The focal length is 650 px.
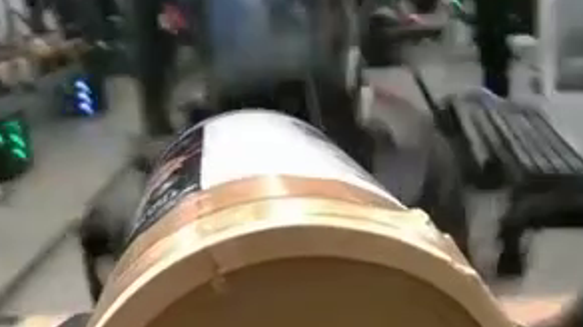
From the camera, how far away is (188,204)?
0.087 m

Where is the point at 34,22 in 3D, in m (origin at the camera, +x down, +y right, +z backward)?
(-1.165, -2.125, -5.232)

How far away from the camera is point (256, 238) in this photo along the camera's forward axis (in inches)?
2.79

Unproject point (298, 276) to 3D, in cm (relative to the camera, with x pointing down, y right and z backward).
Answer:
(1.3, 0.1, -7.3)

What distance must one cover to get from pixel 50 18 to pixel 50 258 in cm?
270.6

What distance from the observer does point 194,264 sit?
0.230ft

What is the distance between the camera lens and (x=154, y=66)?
994mm

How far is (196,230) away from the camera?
7.6cm

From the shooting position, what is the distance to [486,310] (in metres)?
0.076

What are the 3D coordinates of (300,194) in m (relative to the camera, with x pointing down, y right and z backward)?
(0.004, 0.001, -0.081)

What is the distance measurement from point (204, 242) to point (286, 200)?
0.042ft

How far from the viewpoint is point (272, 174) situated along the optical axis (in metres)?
0.092

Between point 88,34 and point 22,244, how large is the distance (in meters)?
2.497

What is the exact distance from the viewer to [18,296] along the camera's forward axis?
2.903 m

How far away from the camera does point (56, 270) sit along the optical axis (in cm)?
315.6
